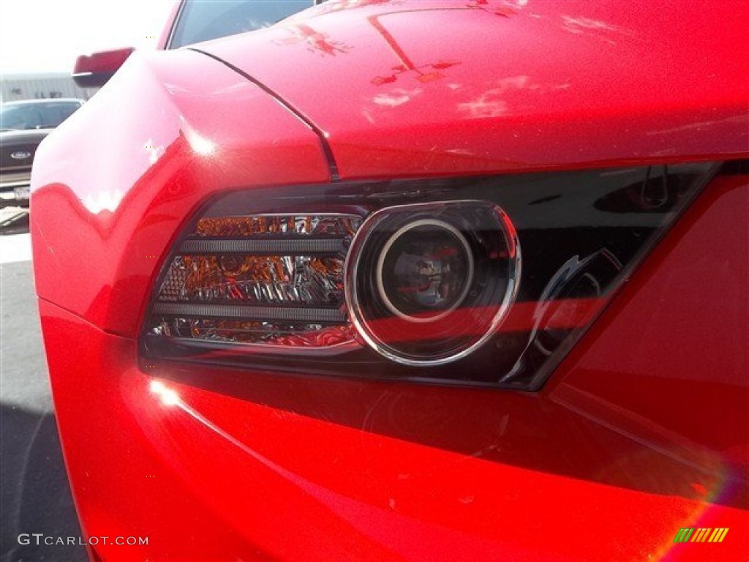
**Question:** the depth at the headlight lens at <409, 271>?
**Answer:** roughly 784 millimetres

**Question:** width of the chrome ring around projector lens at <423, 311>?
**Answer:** roughly 153 millimetres

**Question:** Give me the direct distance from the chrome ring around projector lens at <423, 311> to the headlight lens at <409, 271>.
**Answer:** roughly 36 millimetres

